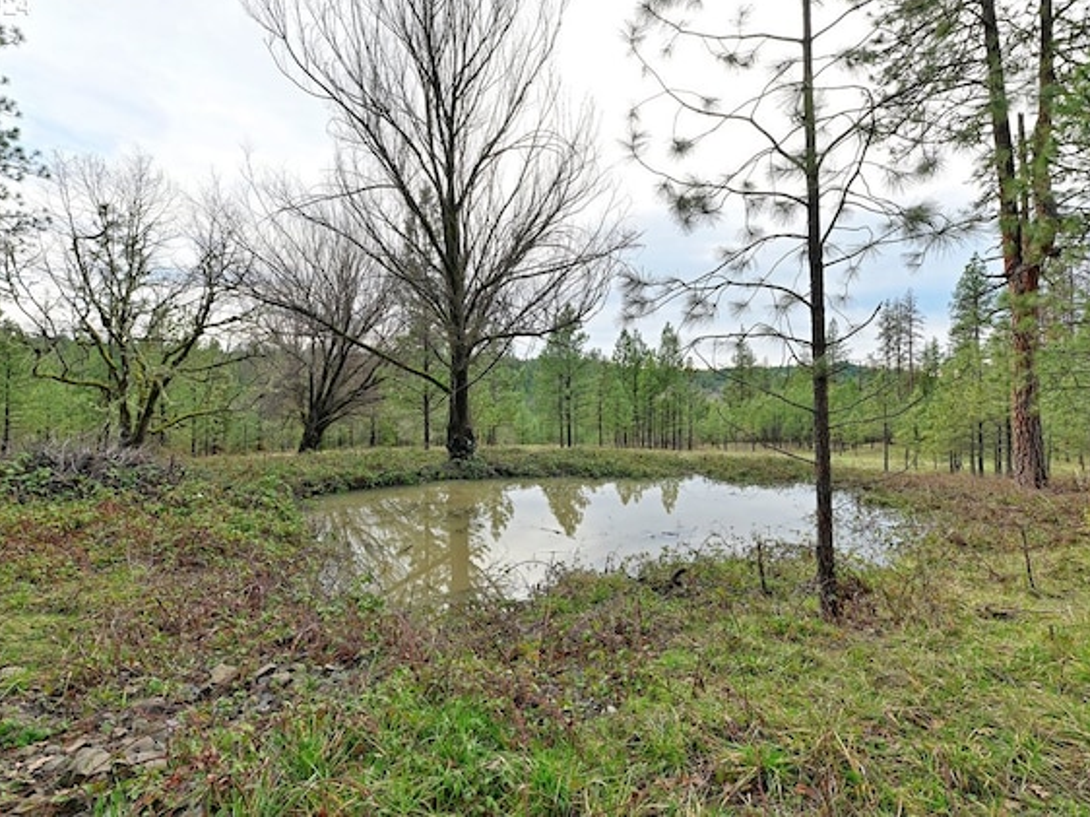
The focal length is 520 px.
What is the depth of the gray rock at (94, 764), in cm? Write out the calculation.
Edge pixels: (71, 763), (111, 763)
Real span ≈ 15.2 cm
Span in the image = 111 − 71 = 40 px
Depth = focal length × real span / span in the image = 520 × 15.2 / 40 = 197.6 cm
